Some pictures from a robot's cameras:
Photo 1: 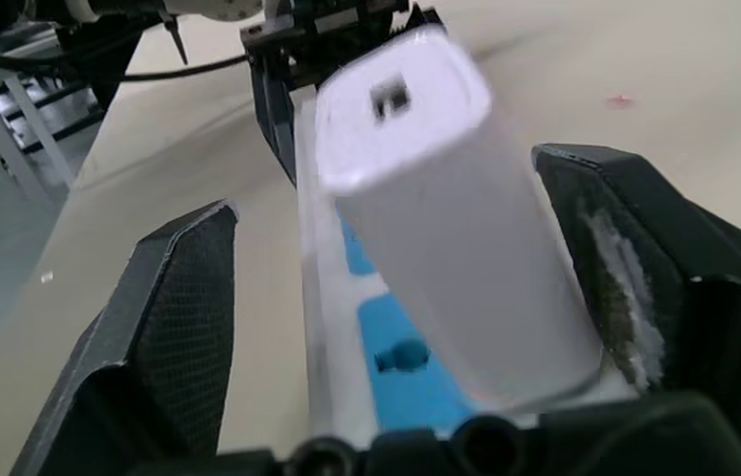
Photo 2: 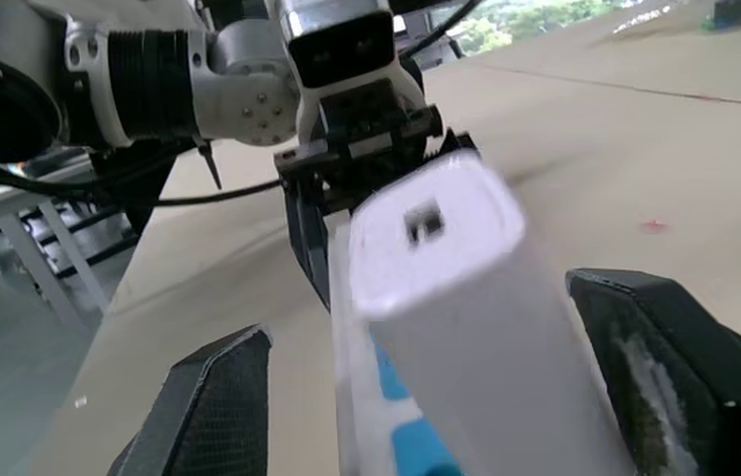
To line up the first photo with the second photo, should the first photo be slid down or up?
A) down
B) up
A

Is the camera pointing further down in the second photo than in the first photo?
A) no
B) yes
A

